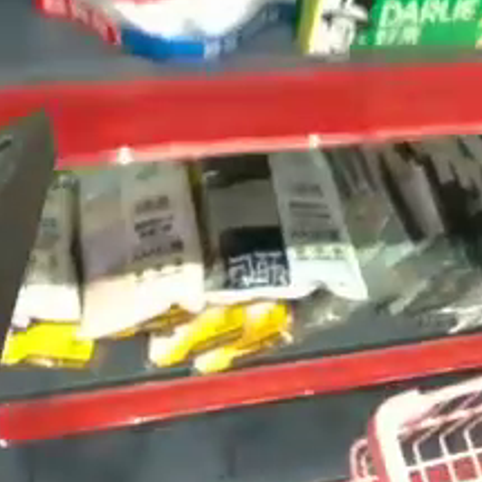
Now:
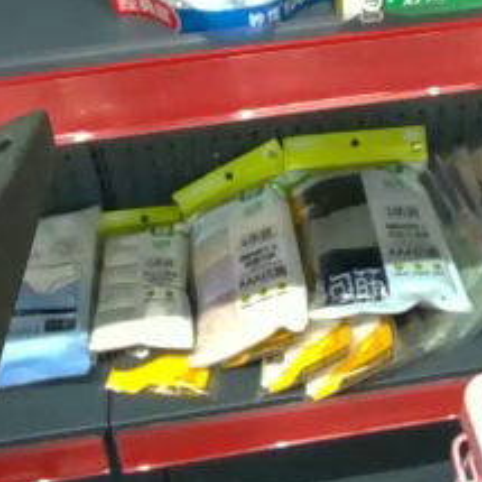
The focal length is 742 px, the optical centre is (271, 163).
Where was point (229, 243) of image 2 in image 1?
[121, 207]
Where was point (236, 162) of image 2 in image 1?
hidden
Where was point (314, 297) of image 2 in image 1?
[212, 276]
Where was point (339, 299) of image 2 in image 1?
[239, 282]
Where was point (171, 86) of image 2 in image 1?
[106, 116]
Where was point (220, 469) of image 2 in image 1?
hidden
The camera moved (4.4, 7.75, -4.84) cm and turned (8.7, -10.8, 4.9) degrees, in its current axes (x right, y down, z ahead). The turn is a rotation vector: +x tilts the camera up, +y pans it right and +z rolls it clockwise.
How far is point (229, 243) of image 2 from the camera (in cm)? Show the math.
In image 1: (121, 207)
Lens distortion: small
Corrected for the turn = (121, 207) rotated by (-8.7, 10.8, -4.9) degrees = (270, 327)
Shift in y = 327 - 243 = 84 px
Pixels from centre = 327 - 163 = 164 px
Depth = (focal length × move down - pixels from centre × move ahead) / shift = (742 × 7.75 - 164 × (-4.84)) / 84 = (5750.5 - (-793.76)) / 84 = 6544.26 / 84 = 77.9 cm
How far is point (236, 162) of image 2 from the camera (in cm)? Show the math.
In image 1: hidden, so can't triangulate
Estimated depth ≈ 81.4 cm
